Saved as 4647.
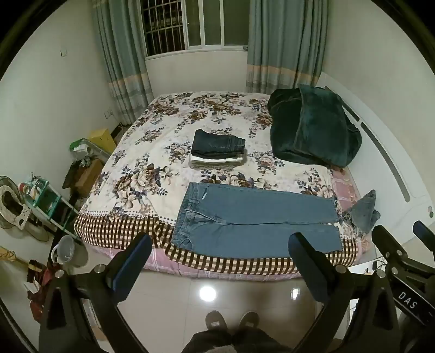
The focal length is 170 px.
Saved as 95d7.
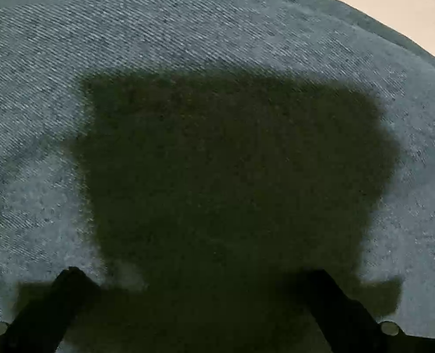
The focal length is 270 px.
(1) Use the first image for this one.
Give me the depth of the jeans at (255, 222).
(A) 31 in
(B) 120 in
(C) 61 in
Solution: A
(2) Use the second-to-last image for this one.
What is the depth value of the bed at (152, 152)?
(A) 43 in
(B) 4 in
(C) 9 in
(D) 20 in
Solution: A
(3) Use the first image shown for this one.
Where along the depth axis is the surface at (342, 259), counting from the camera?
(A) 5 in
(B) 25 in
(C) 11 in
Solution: B
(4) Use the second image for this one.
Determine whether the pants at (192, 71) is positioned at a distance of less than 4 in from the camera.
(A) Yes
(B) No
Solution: A
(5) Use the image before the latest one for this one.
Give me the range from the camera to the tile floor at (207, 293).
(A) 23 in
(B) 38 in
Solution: B
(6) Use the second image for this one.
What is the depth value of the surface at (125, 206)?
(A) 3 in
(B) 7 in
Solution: A
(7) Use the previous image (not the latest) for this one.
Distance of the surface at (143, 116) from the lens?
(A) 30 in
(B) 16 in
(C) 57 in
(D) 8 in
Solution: C
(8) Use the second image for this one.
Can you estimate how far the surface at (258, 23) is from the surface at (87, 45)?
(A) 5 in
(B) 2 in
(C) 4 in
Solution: B
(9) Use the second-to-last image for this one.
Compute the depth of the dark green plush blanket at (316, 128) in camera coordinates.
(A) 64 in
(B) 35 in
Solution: B
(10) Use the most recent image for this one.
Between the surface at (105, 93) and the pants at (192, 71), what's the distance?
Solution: 1 in
